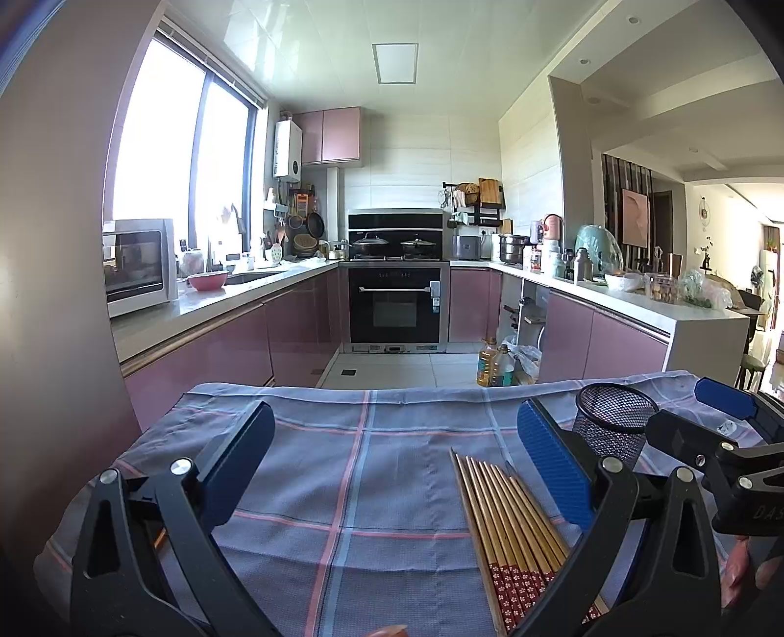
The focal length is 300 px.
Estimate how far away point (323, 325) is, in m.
2.021
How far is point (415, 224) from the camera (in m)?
2.670
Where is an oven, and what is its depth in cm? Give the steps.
Position in the image: (398, 302)
Edges: (350, 307), (448, 307)
Size in the image = 448 − 350 = 98 px
Actual size ≈ 79.5 cm
Depth = focal length × actual size ÷ size in the image = 300 × 79.5 ÷ 98 = 243.4 cm
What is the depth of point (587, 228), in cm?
147.7
